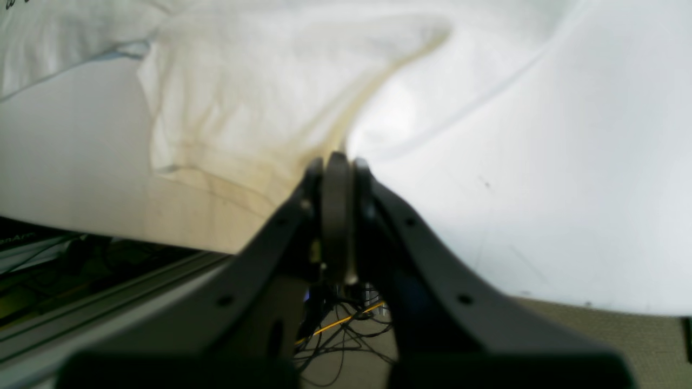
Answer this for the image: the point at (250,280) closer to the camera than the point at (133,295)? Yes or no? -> Yes
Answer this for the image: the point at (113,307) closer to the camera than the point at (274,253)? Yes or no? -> No
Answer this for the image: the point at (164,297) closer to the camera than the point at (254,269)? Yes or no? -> No
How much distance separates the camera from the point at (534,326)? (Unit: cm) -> 5.2 centimetres
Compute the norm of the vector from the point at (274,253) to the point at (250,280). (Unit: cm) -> 1.0 centimetres
